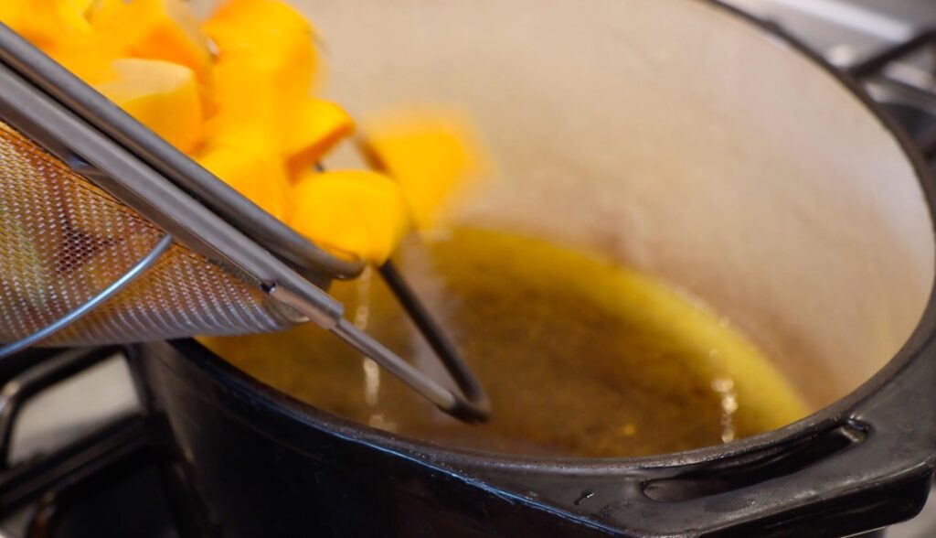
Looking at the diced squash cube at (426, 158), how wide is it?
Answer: 2.7 centimetres
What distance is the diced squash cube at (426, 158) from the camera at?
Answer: 34.0 centimetres
